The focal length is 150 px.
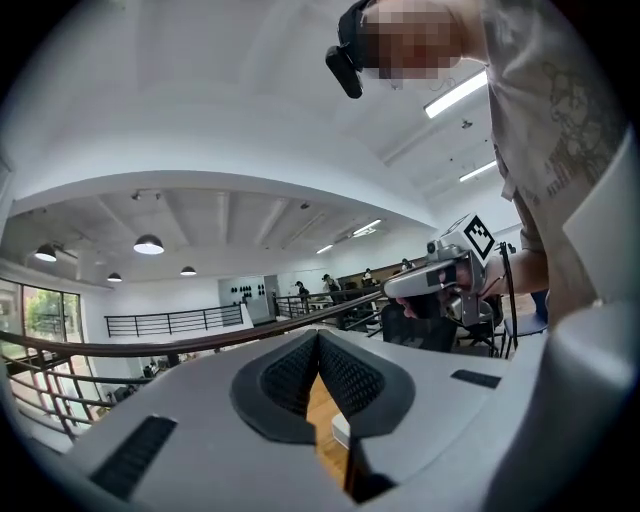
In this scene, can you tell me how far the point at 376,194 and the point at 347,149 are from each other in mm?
914

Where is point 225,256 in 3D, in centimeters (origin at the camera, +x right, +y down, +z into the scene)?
(-388.4, 3.1, 575.4)

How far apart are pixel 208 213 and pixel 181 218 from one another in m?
0.845

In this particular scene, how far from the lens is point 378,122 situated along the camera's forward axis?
2.154 m

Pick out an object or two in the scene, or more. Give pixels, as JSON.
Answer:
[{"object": "box", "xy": [341, 427]}]

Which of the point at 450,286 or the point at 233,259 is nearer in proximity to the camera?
the point at 450,286

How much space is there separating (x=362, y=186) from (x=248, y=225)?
4288 millimetres

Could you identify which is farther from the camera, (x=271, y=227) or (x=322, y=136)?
(x=271, y=227)

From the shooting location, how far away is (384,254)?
587.4cm

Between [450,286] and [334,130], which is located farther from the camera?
[334,130]

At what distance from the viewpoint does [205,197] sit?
311.1 cm

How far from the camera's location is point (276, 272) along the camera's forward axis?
269.10 inches

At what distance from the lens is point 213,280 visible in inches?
220.83

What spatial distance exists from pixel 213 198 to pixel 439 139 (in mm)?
5497

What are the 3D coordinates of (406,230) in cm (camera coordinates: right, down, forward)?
(334.6, -96.1, 520.8)

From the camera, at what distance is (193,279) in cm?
509.6

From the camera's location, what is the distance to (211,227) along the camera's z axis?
4389 millimetres

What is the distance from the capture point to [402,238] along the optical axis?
17.452ft
